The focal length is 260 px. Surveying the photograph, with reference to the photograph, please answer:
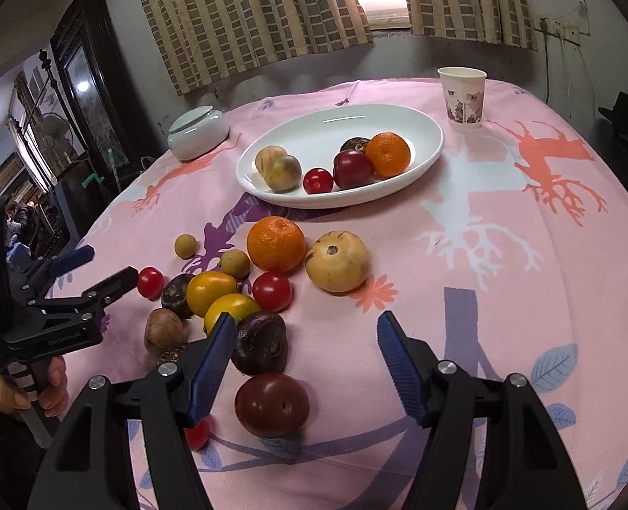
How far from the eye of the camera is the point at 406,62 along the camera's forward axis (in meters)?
0.752

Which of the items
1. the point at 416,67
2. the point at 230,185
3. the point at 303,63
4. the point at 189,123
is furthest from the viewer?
the point at 303,63

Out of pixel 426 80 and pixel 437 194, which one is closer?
pixel 437 194

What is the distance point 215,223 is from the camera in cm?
28.9

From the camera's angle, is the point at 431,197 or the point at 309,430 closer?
the point at 309,430

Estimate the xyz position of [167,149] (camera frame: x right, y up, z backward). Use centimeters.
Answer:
(-91.3, 65.7, -135.8)

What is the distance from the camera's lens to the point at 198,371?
0.075 m

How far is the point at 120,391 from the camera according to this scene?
6.2 centimetres

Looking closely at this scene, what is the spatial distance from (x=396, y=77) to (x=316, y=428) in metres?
1.095

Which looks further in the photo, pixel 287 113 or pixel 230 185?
pixel 287 113

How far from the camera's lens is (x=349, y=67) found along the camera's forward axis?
83.6cm

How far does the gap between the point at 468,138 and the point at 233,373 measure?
14.53 inches

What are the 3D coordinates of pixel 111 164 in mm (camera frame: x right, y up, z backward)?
(-1256, 560, -1203)

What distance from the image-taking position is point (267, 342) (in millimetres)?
148

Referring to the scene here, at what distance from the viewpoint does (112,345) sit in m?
0.206

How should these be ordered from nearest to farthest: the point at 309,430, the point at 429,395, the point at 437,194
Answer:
the point at 429,395 → the point at 309,430 → the point at 437,194

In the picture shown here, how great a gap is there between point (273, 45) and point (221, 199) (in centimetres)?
82.2

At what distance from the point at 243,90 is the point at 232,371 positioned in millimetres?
1215

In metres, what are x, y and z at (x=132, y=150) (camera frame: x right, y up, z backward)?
(-1.033, 0.589, -1.147)

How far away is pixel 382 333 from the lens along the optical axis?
0.110 metres

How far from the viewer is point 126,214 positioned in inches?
15.74

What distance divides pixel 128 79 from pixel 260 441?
68.79 inches

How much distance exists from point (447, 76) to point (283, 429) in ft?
1.312
